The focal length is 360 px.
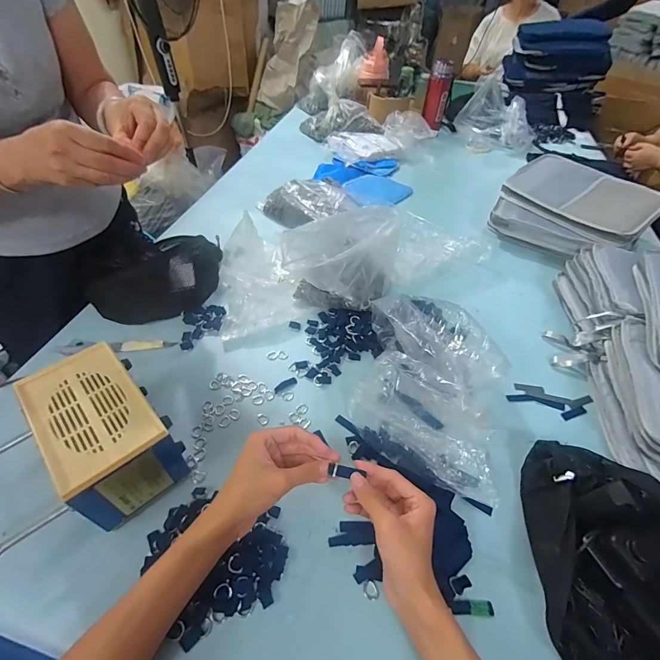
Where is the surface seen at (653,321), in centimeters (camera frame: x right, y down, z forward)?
(51.4, -1.3, 56.8)

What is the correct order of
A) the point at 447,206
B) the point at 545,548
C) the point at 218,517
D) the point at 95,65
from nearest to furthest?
the point at 218,517 → the point at 545,548 → the point at 95,65 → the point at 447,206

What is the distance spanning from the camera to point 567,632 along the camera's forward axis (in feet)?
1.215

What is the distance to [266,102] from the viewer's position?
243.4 centimetres

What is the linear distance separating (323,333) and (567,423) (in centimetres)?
42.5

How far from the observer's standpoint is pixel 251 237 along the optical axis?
2.534 feet

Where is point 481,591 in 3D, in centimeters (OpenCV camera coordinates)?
(17.5, 30.1, 41.2)

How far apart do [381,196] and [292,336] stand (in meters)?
0.586

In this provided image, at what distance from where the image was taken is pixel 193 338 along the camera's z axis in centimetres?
64.7

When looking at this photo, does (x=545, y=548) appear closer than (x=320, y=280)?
Yes

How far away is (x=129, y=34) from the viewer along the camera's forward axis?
200.5cm

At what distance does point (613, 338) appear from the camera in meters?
0.591

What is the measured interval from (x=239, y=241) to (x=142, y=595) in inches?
24.01

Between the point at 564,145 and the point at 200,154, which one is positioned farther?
the point at 200,154

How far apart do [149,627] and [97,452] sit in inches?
6.87

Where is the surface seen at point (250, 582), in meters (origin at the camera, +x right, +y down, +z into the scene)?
(-0.089, 0.282, 0.399)

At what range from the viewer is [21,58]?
484 mm

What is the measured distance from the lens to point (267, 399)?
572 mm

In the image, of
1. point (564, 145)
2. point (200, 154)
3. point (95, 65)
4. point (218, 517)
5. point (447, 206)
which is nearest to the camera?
point (218, 517)

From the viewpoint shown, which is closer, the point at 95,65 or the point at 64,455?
the point at 64,455

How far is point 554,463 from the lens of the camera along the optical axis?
1.512 ft

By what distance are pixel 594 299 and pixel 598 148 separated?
111.6 cm

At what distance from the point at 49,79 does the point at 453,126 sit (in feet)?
4.220
